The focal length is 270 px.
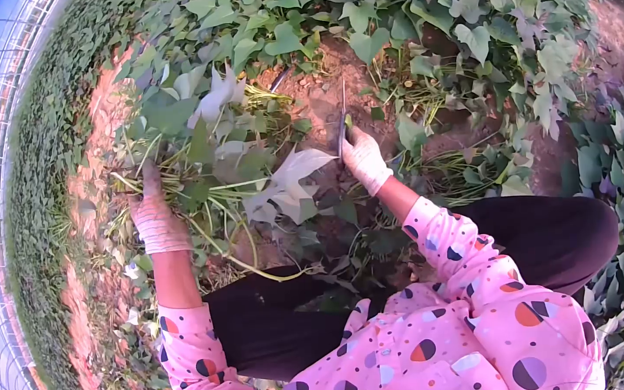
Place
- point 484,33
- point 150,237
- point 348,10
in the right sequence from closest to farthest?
point 150,237 < point 484,33 < point 348,10

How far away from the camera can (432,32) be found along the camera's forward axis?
67.0 centimetres

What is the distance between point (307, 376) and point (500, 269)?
0.964 feet

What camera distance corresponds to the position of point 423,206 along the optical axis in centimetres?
40.2

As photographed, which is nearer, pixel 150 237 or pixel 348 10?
pixel 150 237

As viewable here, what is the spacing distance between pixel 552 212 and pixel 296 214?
43.1cm

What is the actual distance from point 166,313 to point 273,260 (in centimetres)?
54.1

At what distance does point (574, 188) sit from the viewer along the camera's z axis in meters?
0.545

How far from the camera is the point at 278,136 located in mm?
781

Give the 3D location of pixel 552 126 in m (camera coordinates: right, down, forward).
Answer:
(0.628, -0.202, 0.483)

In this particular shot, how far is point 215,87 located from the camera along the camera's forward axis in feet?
1.406

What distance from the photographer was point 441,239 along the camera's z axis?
0.379 m

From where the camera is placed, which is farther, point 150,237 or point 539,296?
point 150,237

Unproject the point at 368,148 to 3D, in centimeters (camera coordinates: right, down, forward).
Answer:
(9.6, -8.0, 44.7)

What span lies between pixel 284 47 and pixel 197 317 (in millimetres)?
523

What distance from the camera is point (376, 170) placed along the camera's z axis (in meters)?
0.432

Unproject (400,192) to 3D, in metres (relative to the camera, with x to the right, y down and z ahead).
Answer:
(0.142, -0.005, 0.418)

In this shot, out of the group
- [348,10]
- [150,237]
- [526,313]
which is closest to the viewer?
[526,313]

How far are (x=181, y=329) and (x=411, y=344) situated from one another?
0.958ft

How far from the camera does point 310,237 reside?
58.4 cm

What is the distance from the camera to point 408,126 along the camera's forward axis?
50.5 cm

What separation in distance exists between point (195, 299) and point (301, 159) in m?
0.234

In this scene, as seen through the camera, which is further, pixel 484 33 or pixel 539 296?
pixel 484 33
